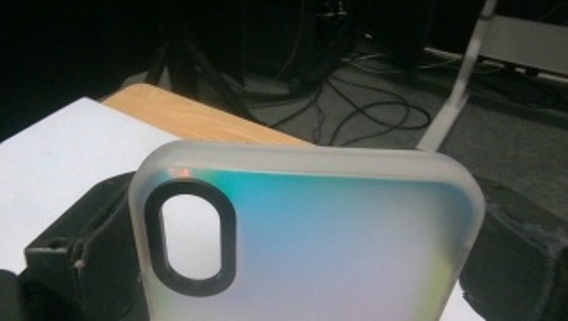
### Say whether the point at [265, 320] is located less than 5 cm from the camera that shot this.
no

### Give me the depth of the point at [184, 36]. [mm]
1466 mm

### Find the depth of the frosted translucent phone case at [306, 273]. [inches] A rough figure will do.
3 in

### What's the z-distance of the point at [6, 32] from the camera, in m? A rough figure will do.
1.01 m

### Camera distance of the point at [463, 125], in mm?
1597 mm

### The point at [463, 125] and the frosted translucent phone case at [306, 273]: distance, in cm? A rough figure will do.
168 cm

